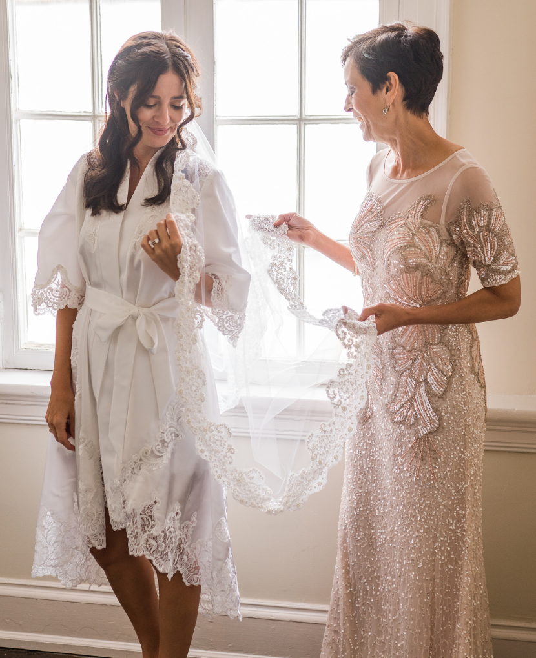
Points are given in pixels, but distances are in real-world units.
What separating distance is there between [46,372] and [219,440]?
1.17 metres

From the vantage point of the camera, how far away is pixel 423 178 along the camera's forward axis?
4.45ft

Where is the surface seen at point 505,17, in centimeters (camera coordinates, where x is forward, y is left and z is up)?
(166, -70, 92)

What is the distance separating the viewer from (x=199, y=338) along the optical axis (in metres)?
1.34

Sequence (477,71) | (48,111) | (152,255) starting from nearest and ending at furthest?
(152,255) < (477,71) < (48,111)

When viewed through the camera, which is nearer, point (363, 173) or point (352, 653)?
point (352, 653)

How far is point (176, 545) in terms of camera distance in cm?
138

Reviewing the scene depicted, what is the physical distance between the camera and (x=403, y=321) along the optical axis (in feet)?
4.22

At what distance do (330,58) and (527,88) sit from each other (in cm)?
63

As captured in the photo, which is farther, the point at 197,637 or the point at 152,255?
the point at 197,637

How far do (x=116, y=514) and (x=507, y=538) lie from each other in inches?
49.8

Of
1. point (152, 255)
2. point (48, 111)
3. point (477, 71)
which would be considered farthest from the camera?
point (48, 111)

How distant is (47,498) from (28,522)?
2.24 ft

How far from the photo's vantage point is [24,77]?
2.08 meters

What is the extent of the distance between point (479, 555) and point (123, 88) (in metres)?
1.46

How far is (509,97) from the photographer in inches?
66.7

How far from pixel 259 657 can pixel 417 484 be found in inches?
41.7

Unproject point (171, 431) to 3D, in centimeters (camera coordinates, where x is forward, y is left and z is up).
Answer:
(138, 24, -25)

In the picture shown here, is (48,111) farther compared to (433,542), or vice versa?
(48,111)

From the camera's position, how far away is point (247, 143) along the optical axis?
1.98 metres

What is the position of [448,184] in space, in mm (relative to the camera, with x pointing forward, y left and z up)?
(1308, -419, 337)

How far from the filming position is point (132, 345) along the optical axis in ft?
4.57

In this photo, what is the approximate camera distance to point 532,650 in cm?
185
